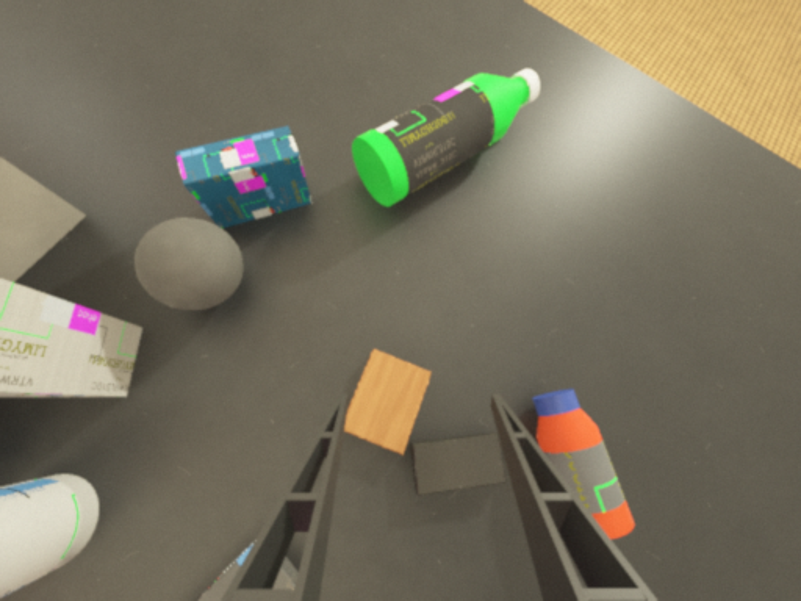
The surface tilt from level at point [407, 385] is 0°.
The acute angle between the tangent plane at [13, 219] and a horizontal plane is 90°.
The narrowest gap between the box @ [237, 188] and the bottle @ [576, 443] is 25.1 centimetres.
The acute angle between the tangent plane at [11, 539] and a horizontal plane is 90°.
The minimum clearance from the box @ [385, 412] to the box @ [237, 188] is 14.8 centimetres.
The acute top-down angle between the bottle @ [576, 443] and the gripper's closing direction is 76°.
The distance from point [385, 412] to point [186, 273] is 16.4 centimetres.
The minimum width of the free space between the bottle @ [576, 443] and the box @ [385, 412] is 8.0 centimetres.
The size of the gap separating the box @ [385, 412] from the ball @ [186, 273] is 11.3 centimetres.
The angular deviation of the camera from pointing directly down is 18°.
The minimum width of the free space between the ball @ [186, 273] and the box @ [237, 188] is 1.5 centimetres.
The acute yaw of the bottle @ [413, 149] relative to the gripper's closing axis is 38°.
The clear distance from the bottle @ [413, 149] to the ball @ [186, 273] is 12.5 centimetres.
